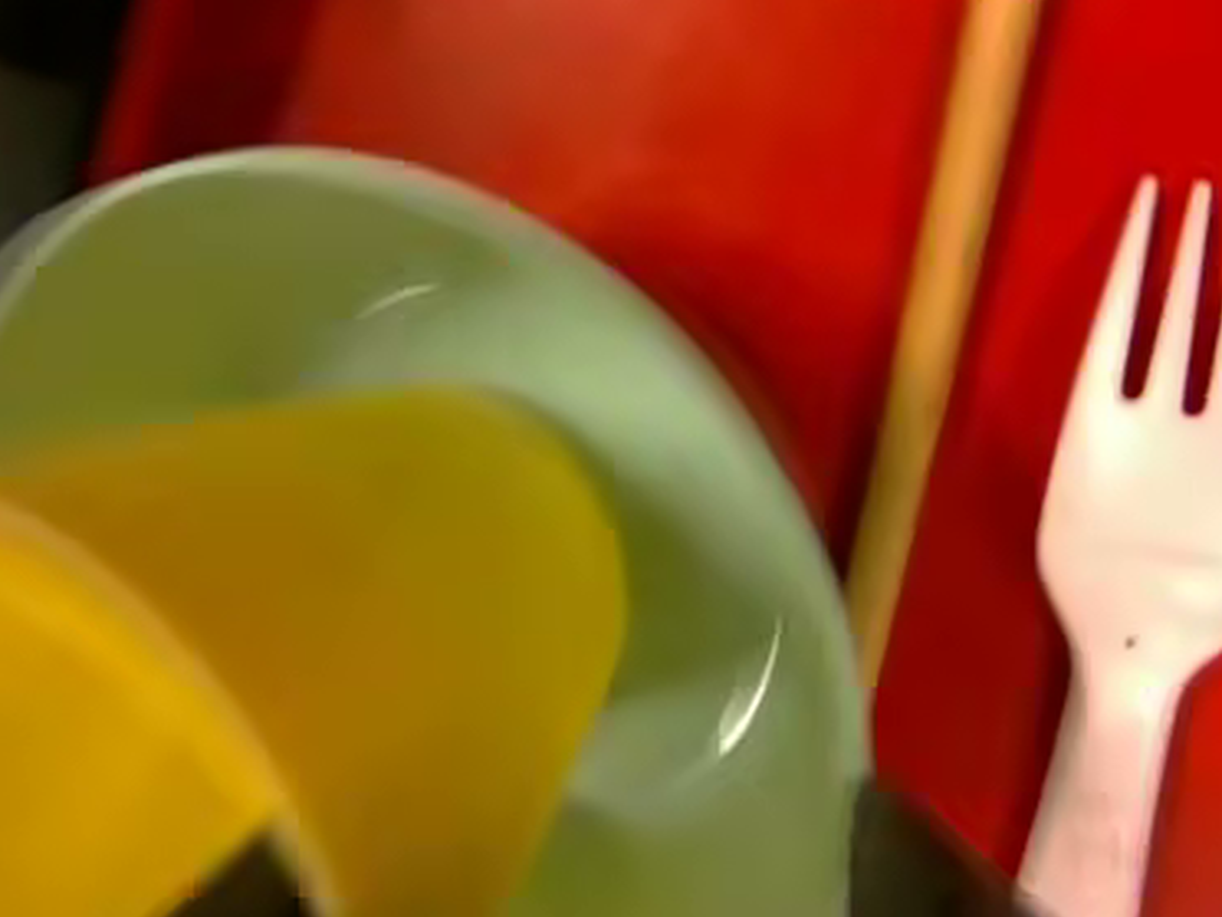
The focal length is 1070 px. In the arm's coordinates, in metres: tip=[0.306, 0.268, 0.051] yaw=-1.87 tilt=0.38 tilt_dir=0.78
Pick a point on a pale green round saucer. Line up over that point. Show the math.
Pale green round saucer: at (665, 685)
Spot straight below the gripper: (725, 622)
Offset right in the image ≈ -0.008 m
Offset up in the image ≈ -0.011 m
Image right, in the arm's axes = (cos(yaw), sin(yaw)) = (cos(-1.87), sin(-1.87)) = (-0.295, -0.956)
Image up, in the arm's axes = (-sin(yaw), cos(yaw)) = (0.956, -0.295)
Move = offset right * image right + offset up * image up = -0.008 * (-0.295, -0.956) + (-0.011) * (0.956, -0.295) = (-0.008, 0.011) m
New position = tip + move = (0.306, 0.268) + (-0.008, 0.011) = (0.298, 0.279) m
Length of the move = sqrt((-0.008)^2 + 0.011^2) = 0.014 m
Lined up to begin with (within 0.02 m)? 0.014 < 0.02, so yes
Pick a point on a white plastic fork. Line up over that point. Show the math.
White plastic fork: at (1167, 520)
Spot straight below the gripper: (725, 622)
Offset right in the image ≈ 0.049 m
Offset up in the image ≈ 0.019 m
Image right, in the arm's axes = (cos(yaw), sin(yaw)) = (cos(-1.87), sin(-1.87)) = (-0.295, -0.956)
Image up, in the arm's axes = (-sin(yaw), cos(yaw)) = (0.956, -0.295)
Move = offset right * image right + offset up * image up = 0.049 * (-0.295, -0.956) + 0.019 * (0.956, -0.295) = (0.004, -0.052) m
New position = tip + move = (0.306, 0.268) + (0.004, -0.052) = (0.310, 0.216) m
Length of the move = sqrt(0.004^2 + (-0.052)^2) = 0.052 m
Lined up to begin with (within 0.02 m)? 0.052 >= 0.02, so no
